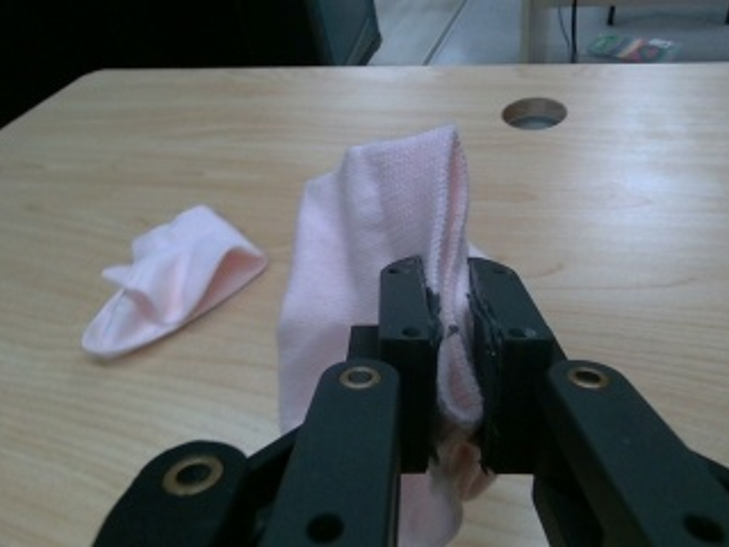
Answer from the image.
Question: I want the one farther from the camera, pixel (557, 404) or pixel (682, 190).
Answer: pixel (682, 190)

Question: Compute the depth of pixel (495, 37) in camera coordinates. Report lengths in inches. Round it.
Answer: 76

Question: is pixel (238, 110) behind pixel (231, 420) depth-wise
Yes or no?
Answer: Yes

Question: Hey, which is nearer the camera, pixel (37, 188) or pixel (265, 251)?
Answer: pixel (265, 251)

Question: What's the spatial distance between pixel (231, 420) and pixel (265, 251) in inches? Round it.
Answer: 5

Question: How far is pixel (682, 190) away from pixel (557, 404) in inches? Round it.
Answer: 11

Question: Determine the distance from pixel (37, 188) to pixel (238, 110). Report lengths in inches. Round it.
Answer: 7

